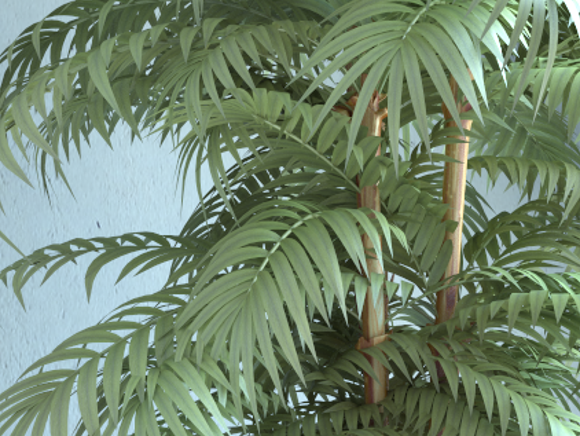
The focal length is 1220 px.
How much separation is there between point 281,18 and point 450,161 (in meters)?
0.25

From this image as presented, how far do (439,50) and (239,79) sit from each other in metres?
0.37

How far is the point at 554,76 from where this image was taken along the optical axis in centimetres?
109

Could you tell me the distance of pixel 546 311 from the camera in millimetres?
1308

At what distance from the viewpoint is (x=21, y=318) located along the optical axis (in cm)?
227

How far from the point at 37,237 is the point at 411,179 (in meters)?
1.04

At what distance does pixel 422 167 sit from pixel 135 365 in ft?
1.37

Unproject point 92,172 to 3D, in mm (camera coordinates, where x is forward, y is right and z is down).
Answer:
(2331, -380, -87)

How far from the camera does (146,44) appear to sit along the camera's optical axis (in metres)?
1.20

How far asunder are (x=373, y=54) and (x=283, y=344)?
0.90ft

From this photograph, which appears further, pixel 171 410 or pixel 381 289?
pixel 381 289

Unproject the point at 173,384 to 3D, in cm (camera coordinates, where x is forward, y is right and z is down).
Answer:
(107, -10, 15)

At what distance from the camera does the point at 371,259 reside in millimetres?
1314

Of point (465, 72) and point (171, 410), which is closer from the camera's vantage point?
point (465, 72)

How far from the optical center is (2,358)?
2255mm

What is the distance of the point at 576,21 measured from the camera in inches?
36.6

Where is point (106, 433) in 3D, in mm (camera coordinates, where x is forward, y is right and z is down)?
(1051, -160, 189)

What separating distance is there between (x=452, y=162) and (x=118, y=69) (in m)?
0.38

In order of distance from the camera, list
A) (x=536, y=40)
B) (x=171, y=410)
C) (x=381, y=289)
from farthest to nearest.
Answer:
(x=381, y=289) > (x=171, y=410) > (x=536, y=40)

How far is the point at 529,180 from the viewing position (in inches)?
57.9

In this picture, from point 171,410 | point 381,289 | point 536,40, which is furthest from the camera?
point 381,289

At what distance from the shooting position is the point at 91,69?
1.12 m
